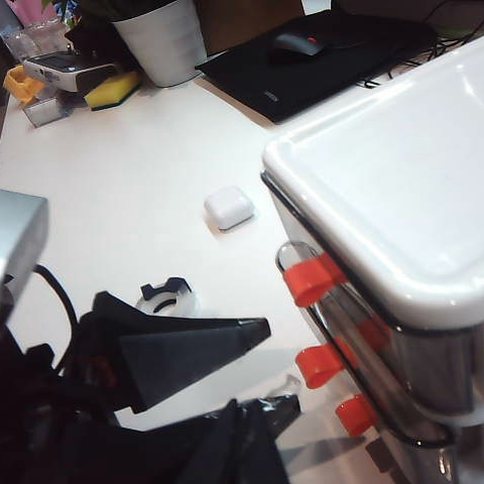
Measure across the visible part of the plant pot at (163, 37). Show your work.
Real span ≈ 13.3 cm
Opposite edges: (135, 56), (201, 33)
Span in pixels = √((201 - 135)² + (56 - 33)²) = 70 px
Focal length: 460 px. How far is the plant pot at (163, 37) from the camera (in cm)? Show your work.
Distance = focal length × real span / span in pixels = 460 × 13.3 / 70 = 87.4 cm
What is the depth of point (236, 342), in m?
0.223
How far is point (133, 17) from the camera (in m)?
0.826
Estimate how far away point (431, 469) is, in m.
0.165
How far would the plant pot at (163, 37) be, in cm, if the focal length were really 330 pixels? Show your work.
Distance = focal length × real span / span in pixels = 330 × 13.3 / 70 = 62.7 cm
